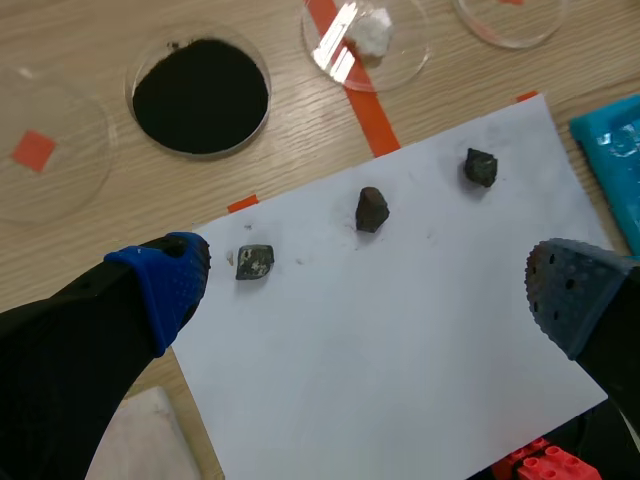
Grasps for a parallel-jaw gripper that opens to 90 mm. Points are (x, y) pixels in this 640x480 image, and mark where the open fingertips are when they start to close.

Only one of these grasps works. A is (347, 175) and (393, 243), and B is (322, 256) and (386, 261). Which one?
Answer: A

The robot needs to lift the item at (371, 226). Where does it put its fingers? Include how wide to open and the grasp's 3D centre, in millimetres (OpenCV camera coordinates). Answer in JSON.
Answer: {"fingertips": [[339, 209], [400, 213]], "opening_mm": 41, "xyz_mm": [30, -23, 251]}

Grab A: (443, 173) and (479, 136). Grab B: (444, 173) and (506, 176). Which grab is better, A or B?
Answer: B

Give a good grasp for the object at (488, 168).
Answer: [[456, 141], [493, 202]]

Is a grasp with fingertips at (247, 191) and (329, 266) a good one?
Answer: No

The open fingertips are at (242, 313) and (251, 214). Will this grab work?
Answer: Yes

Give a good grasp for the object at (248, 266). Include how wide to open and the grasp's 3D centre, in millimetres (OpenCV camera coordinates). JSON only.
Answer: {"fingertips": [[251, 230], [259, 297]], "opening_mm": 40, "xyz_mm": [-41, 10, 236]}

